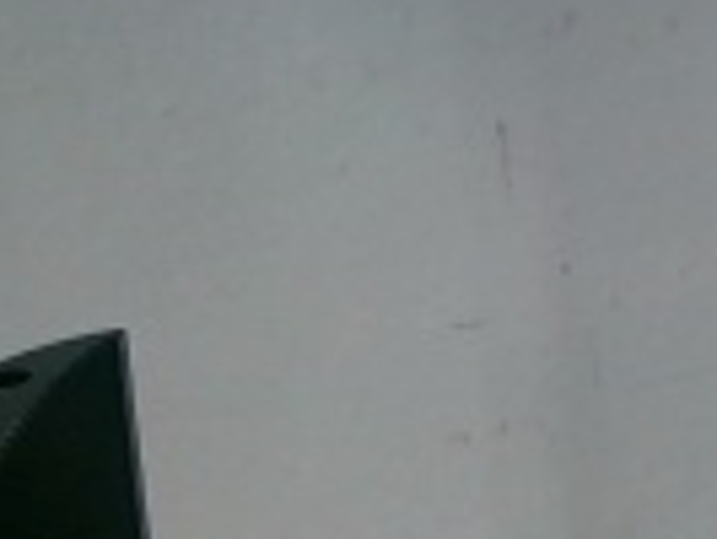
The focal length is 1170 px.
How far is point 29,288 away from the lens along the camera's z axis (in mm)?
268

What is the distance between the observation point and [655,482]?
0.275 meters

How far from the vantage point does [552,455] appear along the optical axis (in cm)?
27.4

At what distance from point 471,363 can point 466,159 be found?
1.87 inches

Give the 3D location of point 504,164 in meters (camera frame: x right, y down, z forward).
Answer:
(0.033, -0.023, 0.258)

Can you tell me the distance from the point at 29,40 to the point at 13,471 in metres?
0.190

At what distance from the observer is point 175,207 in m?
0.263

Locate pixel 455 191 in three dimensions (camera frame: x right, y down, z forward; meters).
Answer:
(0.022, -0.017, 0.260)

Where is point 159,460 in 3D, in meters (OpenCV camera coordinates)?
(-0.046, 0.045, 0.277)

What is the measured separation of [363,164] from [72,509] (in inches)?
6.87

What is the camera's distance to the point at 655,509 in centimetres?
27.6

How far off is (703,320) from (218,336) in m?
0.111

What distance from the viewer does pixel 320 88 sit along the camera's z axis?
25.6 centimetres

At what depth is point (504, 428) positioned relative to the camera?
273 mm

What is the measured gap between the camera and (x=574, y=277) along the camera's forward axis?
26.3cm

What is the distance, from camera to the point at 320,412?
273 millimetres

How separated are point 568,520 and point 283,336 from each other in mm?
82

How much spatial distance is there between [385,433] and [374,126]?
0.072 metres
